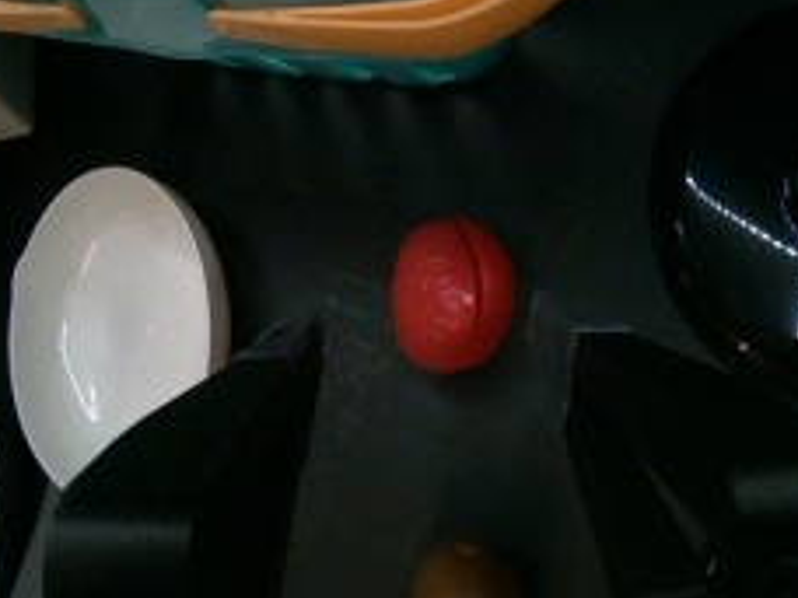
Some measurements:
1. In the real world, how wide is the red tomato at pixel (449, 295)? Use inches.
1.7 in
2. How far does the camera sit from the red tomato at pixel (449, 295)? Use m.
0.192 m
